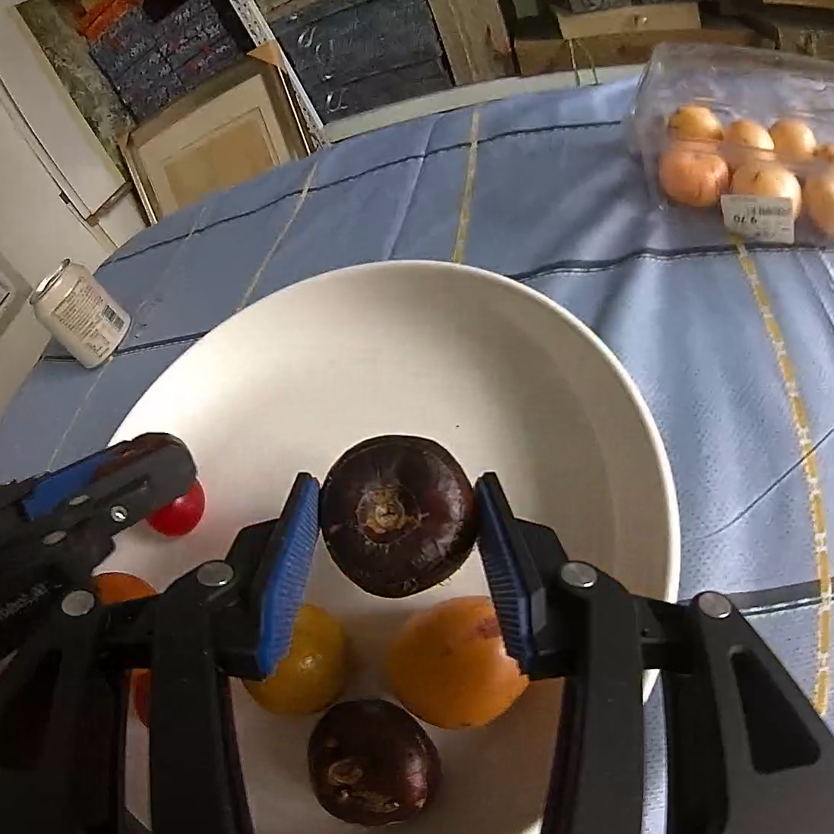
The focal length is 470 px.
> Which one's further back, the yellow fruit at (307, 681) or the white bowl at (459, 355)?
The white bowl is further away.
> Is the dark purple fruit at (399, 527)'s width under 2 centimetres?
No
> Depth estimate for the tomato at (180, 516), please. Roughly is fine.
The depth is 18 centimetres.
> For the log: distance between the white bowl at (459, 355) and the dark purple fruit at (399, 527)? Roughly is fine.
Roughly 10 centimetres.
